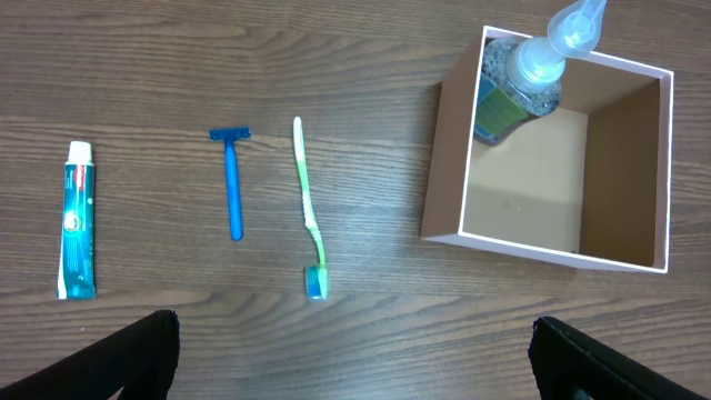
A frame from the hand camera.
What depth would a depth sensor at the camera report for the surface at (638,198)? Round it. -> Approximately 14 inches.
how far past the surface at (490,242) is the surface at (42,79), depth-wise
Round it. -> Approximately 2 inches.
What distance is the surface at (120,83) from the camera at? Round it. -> Approximately 15 inches.
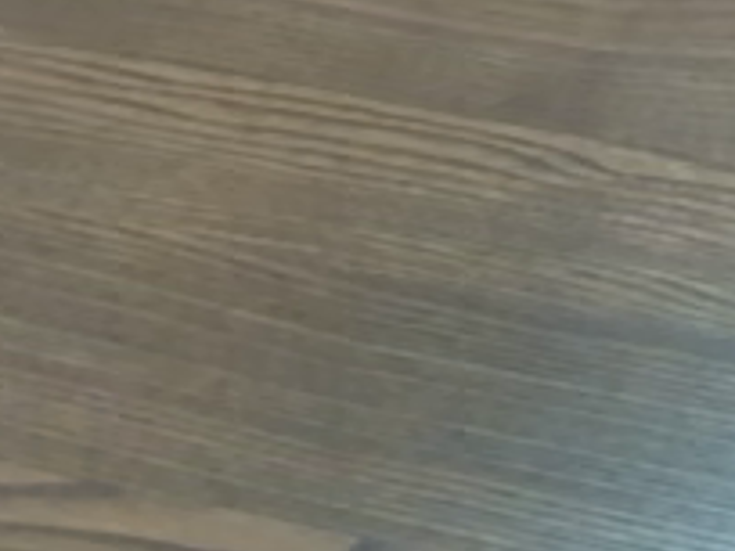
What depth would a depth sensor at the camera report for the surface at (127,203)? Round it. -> Approximately 17 inches.
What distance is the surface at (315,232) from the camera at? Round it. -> Approximately 16 inches.
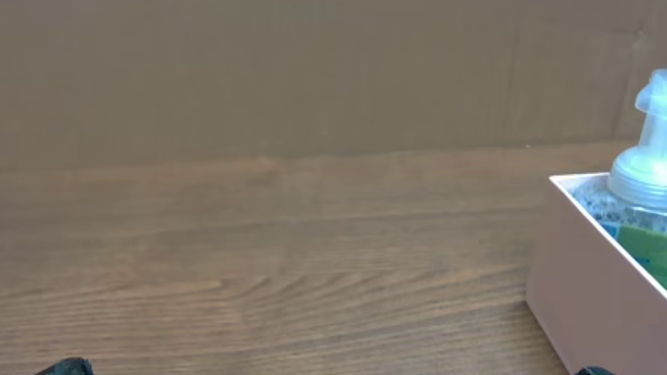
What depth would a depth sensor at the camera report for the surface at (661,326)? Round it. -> Approximately 8 inches.
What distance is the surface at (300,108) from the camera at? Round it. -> Approximately 23 inches.
